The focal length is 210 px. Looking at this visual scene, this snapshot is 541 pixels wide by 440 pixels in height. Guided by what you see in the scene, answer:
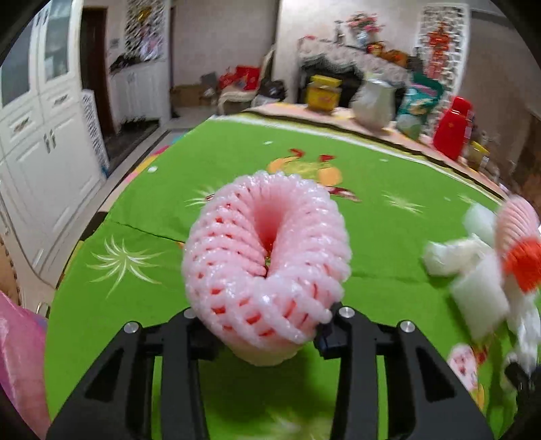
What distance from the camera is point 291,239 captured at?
90mm

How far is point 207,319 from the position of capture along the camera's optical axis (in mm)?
69

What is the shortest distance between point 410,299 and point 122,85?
3369mm

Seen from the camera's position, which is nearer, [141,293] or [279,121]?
[141,293]

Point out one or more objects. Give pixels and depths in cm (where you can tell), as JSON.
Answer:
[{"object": "pink bag", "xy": [17, 355]}, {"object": "green tablecloth", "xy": [389, 244], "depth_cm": 19.0}, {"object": "pink foam net", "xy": [265, 261]}]

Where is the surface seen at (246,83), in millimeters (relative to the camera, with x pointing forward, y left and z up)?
(2090, 282, 1660)

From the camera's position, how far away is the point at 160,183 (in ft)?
0.725

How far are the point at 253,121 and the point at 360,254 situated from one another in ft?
1.132

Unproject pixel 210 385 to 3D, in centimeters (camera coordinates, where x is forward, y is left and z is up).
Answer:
(9.4, 3.6, -9.9)

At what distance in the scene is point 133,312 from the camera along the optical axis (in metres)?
0.117

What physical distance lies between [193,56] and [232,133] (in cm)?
378.9

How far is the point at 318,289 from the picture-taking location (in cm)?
7.1

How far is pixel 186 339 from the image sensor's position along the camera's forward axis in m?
0.062

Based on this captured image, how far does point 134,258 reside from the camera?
0.490 feet

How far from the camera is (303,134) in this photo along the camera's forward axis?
0.371 m

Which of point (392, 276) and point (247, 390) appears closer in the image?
point (247, 390)

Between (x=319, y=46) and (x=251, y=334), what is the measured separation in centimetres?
235.6

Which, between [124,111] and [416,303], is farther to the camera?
[124,111]
